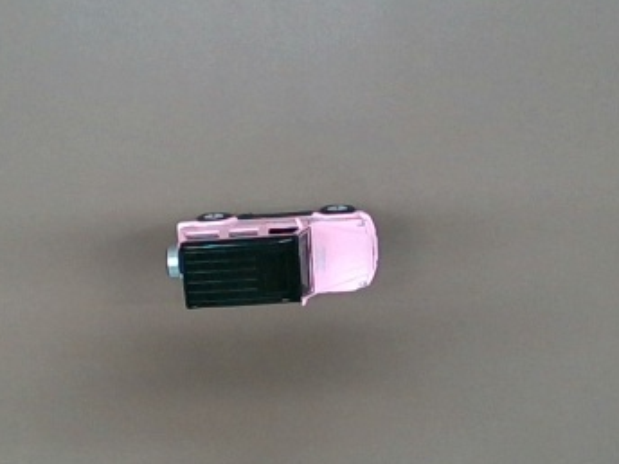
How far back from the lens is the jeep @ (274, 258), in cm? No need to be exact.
41 cm.

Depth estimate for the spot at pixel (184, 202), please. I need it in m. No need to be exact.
0.45 m.

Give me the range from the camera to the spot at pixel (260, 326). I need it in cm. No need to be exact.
47 cm.

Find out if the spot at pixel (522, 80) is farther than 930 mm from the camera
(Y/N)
N.

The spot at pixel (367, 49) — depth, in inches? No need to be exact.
17 in.

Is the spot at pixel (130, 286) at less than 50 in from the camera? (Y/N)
Y.

